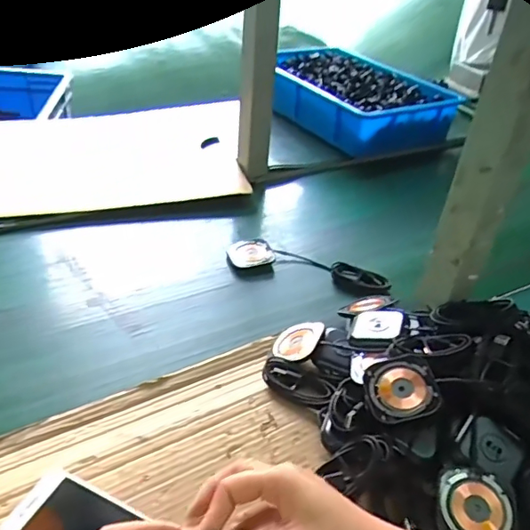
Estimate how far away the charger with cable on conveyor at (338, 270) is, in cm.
72.4
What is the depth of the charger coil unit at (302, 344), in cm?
57.7
